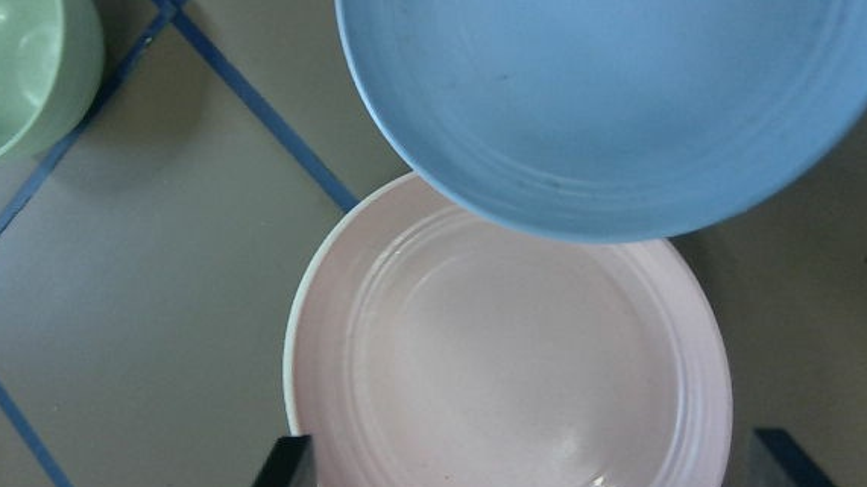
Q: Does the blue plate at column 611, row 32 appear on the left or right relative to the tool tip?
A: right
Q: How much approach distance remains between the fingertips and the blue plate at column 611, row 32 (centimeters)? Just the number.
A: 10.4
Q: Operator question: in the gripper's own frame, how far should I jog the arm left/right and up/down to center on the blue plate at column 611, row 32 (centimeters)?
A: right by 3.6 / up by 10.5
